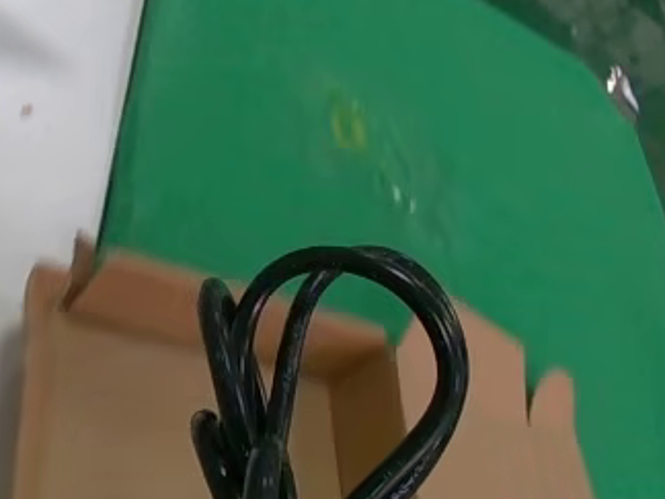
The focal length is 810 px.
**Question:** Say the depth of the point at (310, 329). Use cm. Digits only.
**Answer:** 43.7

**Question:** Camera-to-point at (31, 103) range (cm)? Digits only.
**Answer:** 45.9

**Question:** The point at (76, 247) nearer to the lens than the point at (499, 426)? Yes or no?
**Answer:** Yes

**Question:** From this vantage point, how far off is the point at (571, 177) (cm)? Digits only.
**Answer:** 82.2

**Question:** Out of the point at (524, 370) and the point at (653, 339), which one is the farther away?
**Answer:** point at (653, 339)

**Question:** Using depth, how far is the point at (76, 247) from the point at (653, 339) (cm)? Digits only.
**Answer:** 56.9

